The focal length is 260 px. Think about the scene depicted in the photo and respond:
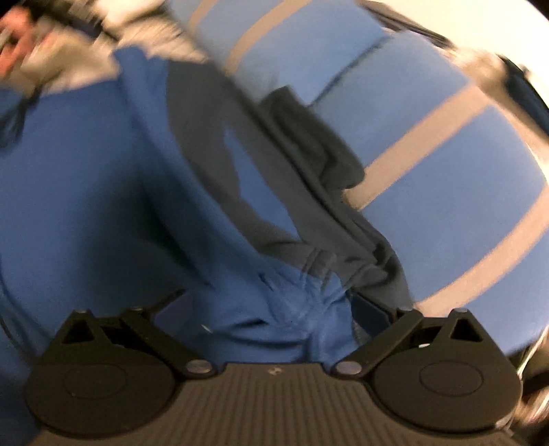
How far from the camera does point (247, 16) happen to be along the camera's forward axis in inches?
14.72

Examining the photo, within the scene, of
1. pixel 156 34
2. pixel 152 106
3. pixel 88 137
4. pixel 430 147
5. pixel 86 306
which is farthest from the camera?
pixel 156 34

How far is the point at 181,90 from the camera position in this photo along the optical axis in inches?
11.74

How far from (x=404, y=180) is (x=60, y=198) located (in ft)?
1.321

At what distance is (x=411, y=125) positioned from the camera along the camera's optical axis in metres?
0.301

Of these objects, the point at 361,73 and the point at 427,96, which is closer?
the point at 427,96

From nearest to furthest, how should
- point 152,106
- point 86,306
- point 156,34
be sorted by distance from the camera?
point 86,306, point 152,106, point 156,34

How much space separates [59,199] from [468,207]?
46.6 centimetres

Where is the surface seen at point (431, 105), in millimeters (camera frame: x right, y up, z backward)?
(225, 182, -282)

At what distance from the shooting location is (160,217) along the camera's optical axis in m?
0.213

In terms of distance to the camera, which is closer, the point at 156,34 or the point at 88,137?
the point at 88,137

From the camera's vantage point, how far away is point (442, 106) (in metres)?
0.275

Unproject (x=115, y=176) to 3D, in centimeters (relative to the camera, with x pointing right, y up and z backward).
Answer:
(-15.3, 5.4, -20.8)

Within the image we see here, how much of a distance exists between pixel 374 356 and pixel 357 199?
1.076ft

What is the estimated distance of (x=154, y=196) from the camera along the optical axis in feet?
0.724

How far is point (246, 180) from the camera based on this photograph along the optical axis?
28.3cm

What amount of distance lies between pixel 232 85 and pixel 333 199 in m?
0.276

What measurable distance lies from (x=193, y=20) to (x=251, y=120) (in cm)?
38.1

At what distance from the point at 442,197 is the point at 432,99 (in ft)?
0.472

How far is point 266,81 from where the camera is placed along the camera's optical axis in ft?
1.312

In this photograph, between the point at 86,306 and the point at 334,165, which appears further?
the point at 334,165

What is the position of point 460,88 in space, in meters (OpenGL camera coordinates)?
(0.278, 0.216, -0.260)

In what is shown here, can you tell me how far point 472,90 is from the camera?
0.838ft
